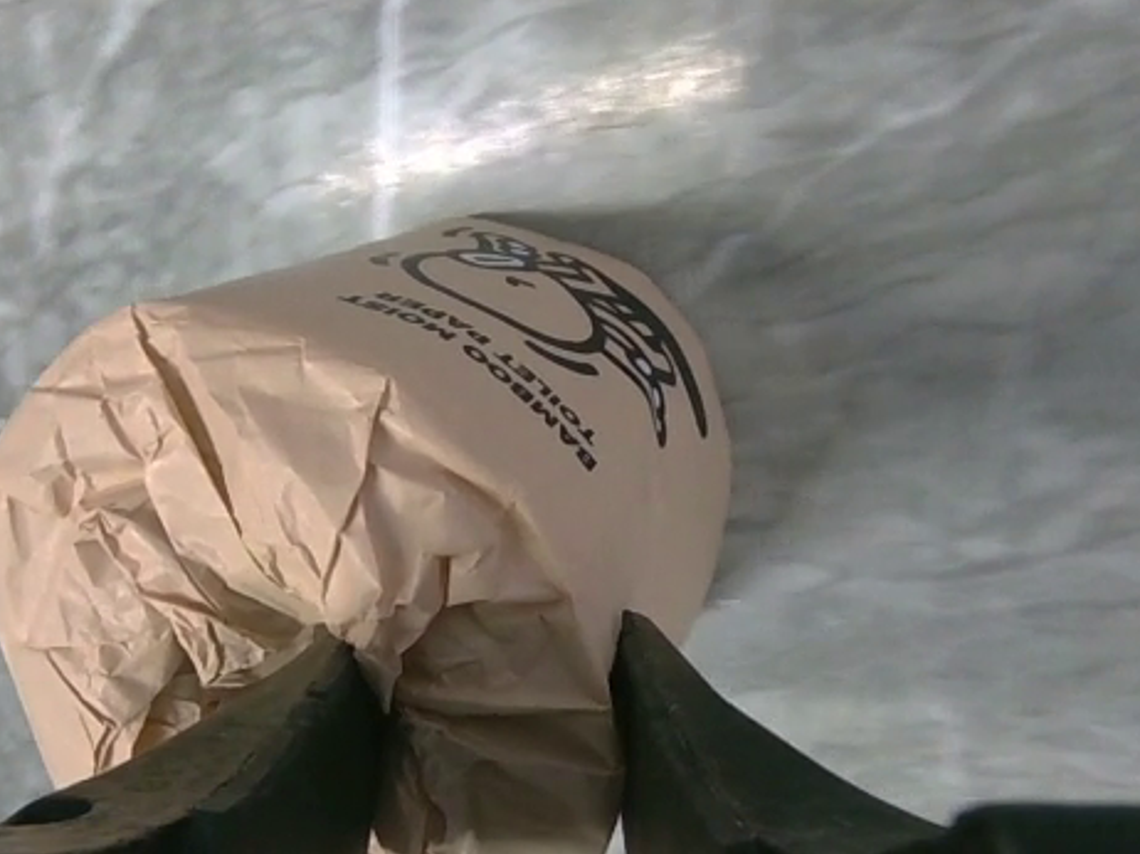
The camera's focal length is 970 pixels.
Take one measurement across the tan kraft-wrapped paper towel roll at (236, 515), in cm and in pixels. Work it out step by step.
Real span ≈ 8.8 cm
Edge pixels: (7, 425), (611, 662)
Span in pixels = sqrt((611 - 7)^2 + (662 - 425)^2) = 649 px
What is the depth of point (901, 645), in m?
0.216
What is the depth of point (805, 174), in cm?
18.7
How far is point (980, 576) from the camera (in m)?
0.203
